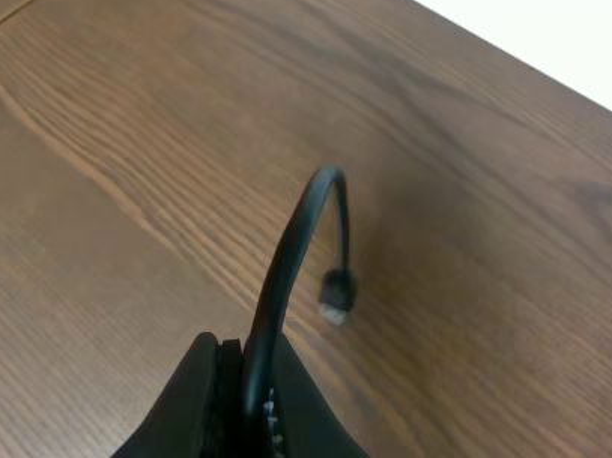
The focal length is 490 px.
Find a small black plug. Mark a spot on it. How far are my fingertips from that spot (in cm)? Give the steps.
Where the fingertips would meet: at (236, 361), depth: about 9.5 cm
Small black plug: at (339, 287), depth: about 37.0 cm
Ahead = object depth - fingertip depth = 37.0 - 9.5 = 27.5 cm
Right of the fingertips: about 7.5 cm
Down from the fingertips: about 4.1 cm
Total distance = sqrt(ahead^2 + right^2 + down^2) = sqrt(27.5^2 + 7.5^2 + 4.1^2) = 28.8 cm
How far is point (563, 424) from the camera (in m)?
0.331
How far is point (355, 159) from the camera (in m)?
0.418
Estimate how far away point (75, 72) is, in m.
0.455
